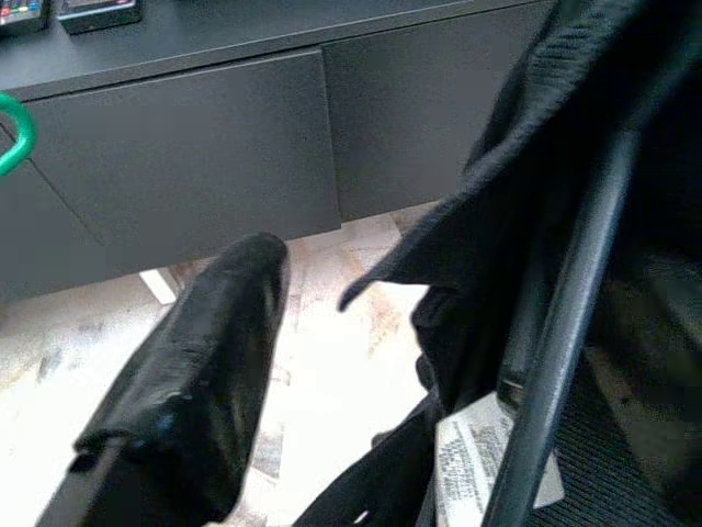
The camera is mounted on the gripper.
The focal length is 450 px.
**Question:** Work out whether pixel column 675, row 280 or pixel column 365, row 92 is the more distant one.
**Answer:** Pixel column 365, row 92

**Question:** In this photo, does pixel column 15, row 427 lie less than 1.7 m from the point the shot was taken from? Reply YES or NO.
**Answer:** YES

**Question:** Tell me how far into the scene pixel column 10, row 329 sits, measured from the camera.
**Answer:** 0.956 m

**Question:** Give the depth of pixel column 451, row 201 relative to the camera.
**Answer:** 0.063 m

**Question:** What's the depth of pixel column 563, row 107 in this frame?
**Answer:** 0.061 m

